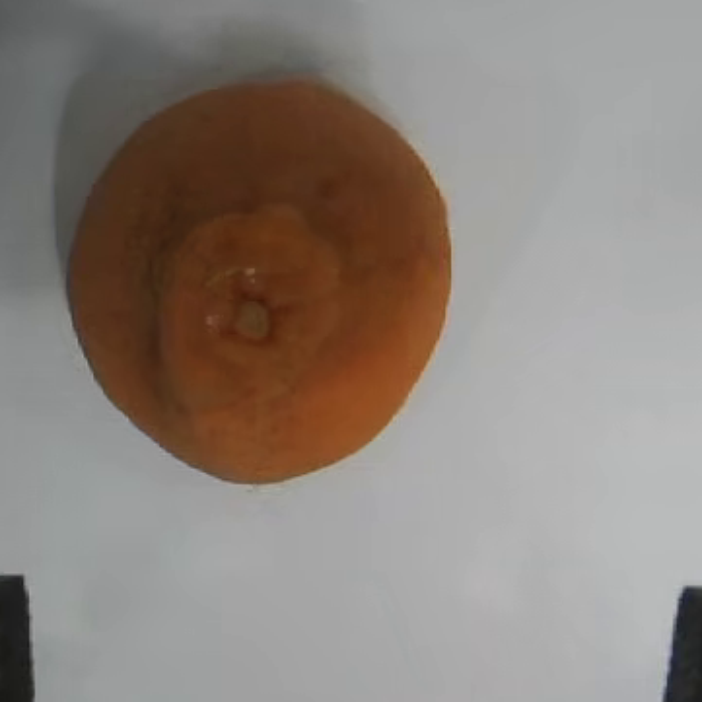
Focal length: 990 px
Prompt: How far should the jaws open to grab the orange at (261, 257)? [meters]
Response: The breadth of the orange at (261, 257) is about 0.081 m.

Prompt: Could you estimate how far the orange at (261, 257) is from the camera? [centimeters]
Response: From the viewpoint of this photo, the orange at (261, 257) is 18.0 cm away.

